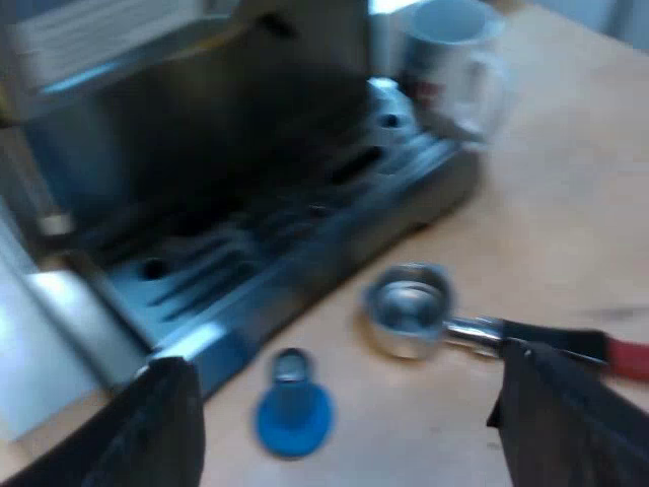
[request] Check whether the blue tamper measures more than 98 millimetres from side to side. Write 1 for yes and 0 for no.
[reply] 0
[request] How far does the white mug lie from the point of view of this shot (millimetres)? Leave out the unit.
[reply] 512
[request] Of the metal holder and the blue tamper, which lies nearer to the camera?
[reply] blue tamper
[request] Distance between the white mug at (451, 61) and the blue tamper at (293, 406) please
Answer in millimetres. Leave out the unit.
[reply] 320
